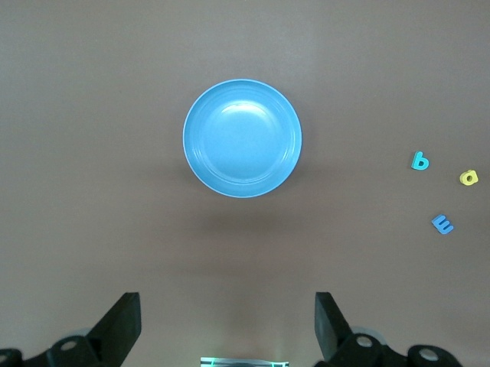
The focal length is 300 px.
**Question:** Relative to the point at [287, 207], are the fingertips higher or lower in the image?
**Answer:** Lower

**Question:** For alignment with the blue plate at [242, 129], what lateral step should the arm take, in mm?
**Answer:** 1 mm to the right

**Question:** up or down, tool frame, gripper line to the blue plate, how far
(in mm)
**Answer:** 129 mm up

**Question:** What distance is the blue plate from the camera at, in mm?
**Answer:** About 506 mm

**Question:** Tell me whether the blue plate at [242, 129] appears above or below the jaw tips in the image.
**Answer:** Above

